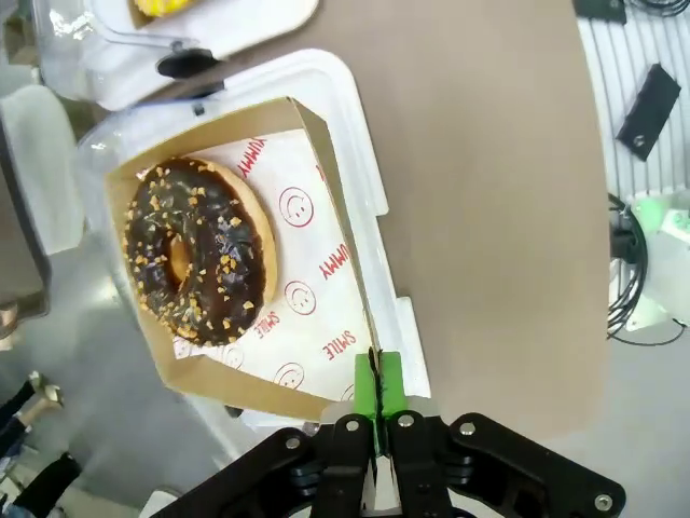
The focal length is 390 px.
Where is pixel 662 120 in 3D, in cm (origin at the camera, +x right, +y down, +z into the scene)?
(53.7, -24.3, 45.4)

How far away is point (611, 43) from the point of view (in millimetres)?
439

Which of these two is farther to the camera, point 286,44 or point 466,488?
point 286,44

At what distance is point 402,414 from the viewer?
111mm

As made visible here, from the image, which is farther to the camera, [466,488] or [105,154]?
[105,154]

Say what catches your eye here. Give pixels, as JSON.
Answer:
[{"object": "chocolate donut", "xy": [199, 249]}]

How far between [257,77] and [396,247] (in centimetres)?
23.6

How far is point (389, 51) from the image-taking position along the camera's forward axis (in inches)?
13.97

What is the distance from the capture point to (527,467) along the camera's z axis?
0.262ft

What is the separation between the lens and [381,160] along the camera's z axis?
1.307ft

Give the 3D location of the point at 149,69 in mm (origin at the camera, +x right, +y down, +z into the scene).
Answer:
(-203, -212, 350)

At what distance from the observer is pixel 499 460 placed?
86 millimetres

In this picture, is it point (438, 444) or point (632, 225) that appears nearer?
point (438, 444)

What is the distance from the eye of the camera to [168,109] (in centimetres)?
37.8

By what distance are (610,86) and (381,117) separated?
1.379 feet

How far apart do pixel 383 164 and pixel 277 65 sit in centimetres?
15.0

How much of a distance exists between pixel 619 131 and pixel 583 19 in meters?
0.187

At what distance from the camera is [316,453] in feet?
0.333
